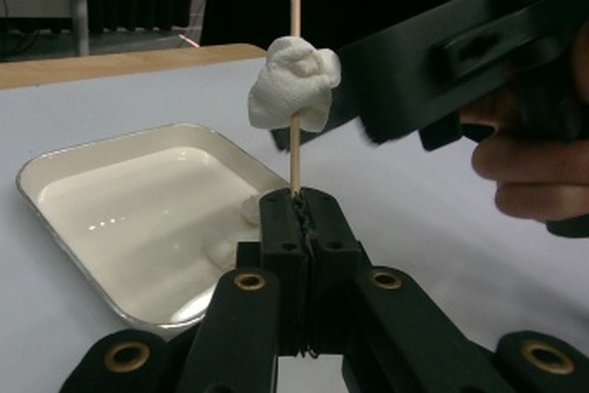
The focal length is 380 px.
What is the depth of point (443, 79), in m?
0.088
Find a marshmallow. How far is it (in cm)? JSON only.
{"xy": [292, 82], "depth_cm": 10.7}
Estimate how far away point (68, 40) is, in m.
1.834
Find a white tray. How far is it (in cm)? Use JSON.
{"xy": [65, 164], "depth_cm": 24.4}
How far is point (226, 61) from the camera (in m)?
0.532
